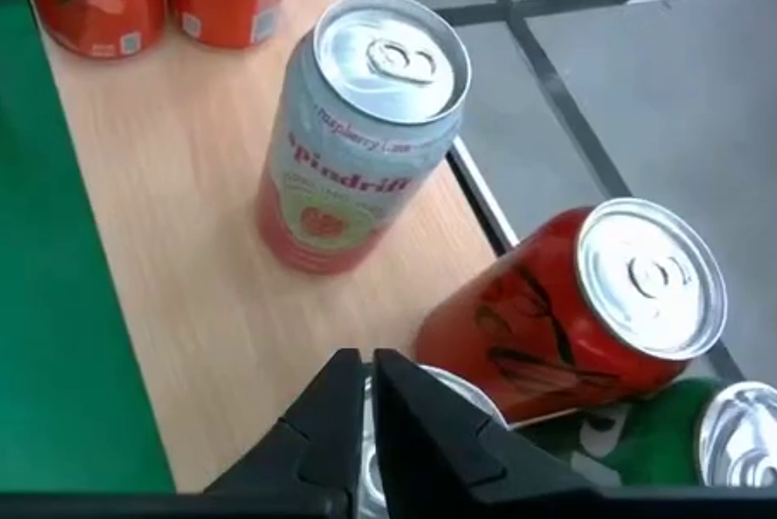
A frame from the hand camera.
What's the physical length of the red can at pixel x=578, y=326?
Around 9 centimetres long.

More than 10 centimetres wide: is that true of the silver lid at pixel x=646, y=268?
no

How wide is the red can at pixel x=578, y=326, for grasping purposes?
My estimate is 6 centimetres.

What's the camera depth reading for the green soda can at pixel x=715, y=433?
Somewhere near 16 centimetres.

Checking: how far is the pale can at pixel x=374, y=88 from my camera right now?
18 centimetres, roughly.

